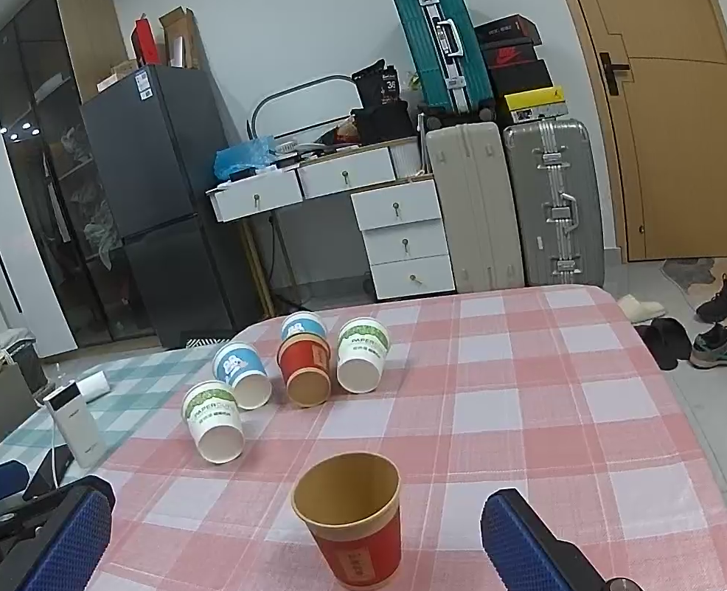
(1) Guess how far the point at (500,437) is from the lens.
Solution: 0.42 meters.
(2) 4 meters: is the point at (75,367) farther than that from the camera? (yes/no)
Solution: No.
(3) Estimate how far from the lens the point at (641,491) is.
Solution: 0.30 meters.
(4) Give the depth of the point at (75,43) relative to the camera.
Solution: 1.93 meters.
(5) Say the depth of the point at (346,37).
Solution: 2.12 meters.
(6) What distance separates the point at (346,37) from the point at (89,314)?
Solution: 2.28 meters.
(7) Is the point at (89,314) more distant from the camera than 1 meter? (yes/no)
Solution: Yes.
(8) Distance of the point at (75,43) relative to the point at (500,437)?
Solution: 2.82 meters.
